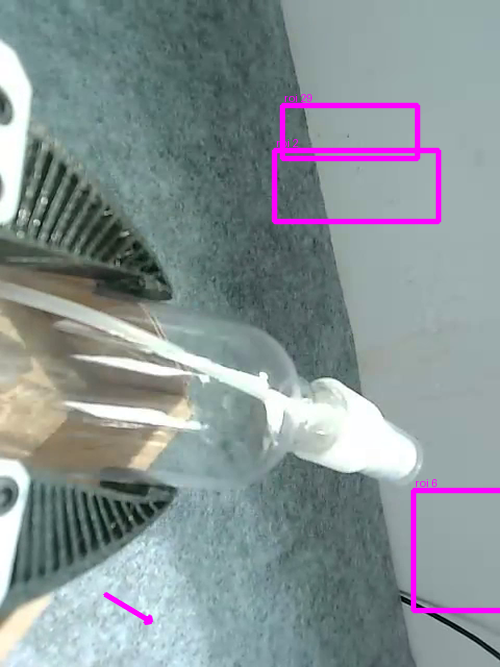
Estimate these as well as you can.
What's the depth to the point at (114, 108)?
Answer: 7 inches.
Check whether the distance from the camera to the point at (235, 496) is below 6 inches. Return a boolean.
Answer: false
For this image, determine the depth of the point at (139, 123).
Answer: It's about 7 inches away.
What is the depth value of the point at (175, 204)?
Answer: It's 8 inches away.
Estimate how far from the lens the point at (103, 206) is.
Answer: Roughly 4 inches from the viewpoint.
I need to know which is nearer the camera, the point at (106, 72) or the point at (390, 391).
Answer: The closer one is the point at (106, 72).
